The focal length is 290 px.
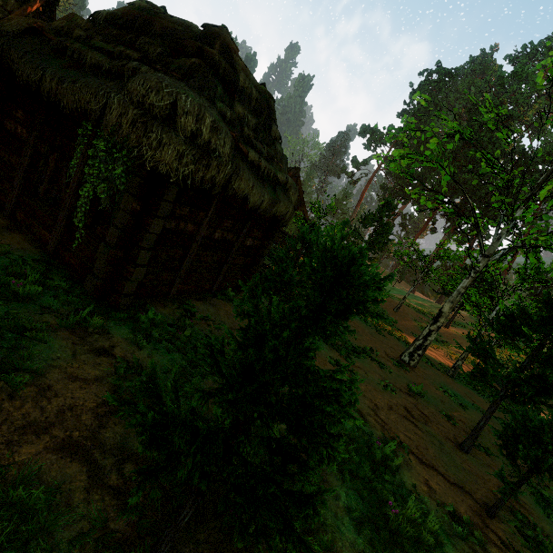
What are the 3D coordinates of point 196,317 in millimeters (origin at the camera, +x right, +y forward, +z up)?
(-2186, 7917, -1119)

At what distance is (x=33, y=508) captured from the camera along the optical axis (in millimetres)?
2732

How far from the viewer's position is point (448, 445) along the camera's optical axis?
348 inches

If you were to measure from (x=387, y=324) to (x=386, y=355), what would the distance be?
24.8 ft

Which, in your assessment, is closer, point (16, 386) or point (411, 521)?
point (16, 386)

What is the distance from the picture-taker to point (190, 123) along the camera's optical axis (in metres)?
5.27

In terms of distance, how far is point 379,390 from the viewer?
10.3 m

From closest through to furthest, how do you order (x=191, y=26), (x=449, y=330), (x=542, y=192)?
(x=191, y=26), (x=542, y=192), (x=449, y=330)

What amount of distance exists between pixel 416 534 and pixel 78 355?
6.15 metres

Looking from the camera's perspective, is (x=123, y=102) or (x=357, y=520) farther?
(x=123, y=102)

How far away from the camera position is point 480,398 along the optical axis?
1452 cm

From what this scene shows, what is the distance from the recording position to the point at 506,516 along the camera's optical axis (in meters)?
6.79

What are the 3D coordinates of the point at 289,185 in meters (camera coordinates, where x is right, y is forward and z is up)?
(0.42, 9.68, 3.01)

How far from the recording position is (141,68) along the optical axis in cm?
549

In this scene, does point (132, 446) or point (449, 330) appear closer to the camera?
point (132, 446)

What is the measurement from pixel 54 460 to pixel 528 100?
72.2m

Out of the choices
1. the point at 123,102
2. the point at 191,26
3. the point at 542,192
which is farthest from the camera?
the point at 542,192

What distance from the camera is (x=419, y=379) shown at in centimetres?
1286

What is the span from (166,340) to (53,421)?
2.70 metres

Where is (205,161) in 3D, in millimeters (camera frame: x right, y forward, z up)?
(-1390, 5711, 2255)

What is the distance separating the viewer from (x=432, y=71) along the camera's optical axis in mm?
51849

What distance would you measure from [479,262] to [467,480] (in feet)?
29.6

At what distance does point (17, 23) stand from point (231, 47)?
4.81m
